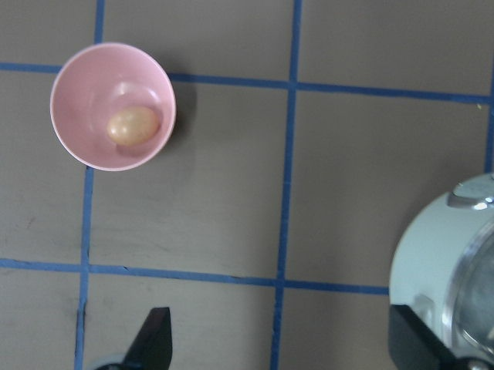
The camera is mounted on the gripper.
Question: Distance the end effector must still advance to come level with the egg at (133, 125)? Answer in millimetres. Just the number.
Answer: 256

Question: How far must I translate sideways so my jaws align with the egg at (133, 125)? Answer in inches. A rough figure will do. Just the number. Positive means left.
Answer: 6

